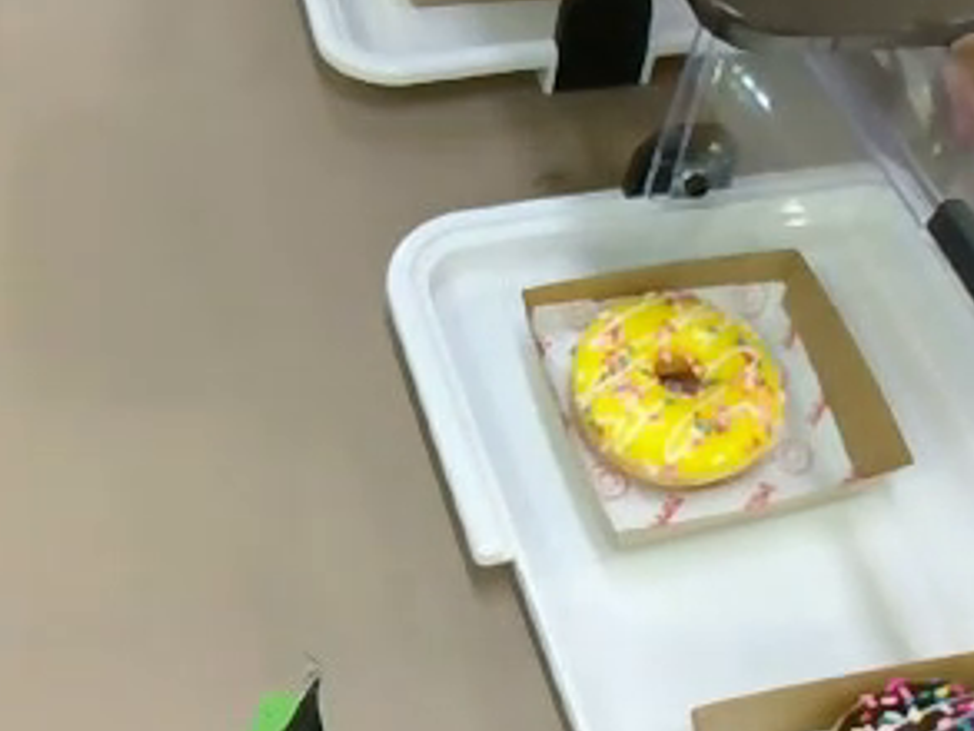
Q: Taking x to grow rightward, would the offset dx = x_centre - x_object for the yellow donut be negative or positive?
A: negative
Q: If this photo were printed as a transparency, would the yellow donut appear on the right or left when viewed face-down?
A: left
